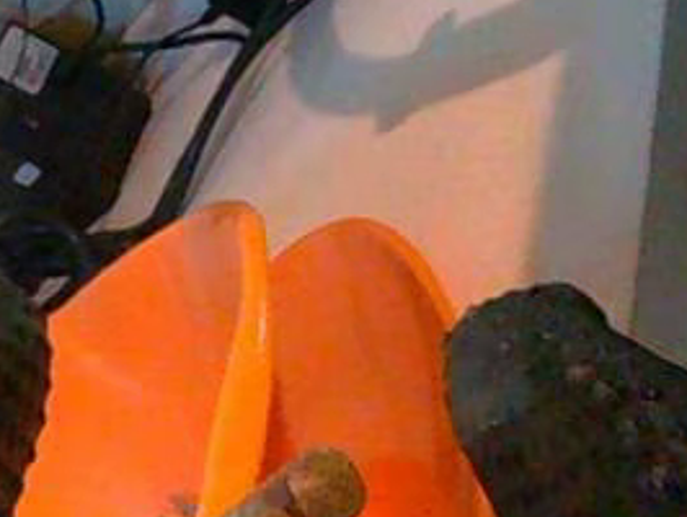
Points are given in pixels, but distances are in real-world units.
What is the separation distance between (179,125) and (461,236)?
0.333 m

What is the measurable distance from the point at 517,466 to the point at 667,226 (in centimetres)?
12.9

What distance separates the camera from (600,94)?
9.93 inches

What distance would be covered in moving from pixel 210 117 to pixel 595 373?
0.404 m

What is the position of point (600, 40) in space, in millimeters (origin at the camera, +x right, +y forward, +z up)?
(61, 264, 53)

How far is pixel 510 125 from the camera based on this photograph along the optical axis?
27.6 cm

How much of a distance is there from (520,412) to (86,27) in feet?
1.960

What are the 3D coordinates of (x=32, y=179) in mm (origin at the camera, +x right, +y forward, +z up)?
(-189, 610, 48)

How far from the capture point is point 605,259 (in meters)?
0.220

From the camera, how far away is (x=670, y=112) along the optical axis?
226mm

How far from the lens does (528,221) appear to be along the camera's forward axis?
0.813 feet

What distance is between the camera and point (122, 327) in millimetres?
274

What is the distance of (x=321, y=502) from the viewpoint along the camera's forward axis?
0.085 metres

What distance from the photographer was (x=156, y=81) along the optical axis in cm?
64.6

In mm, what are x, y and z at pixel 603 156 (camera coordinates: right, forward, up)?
(56, 239, 22)

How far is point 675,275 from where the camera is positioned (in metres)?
0.200
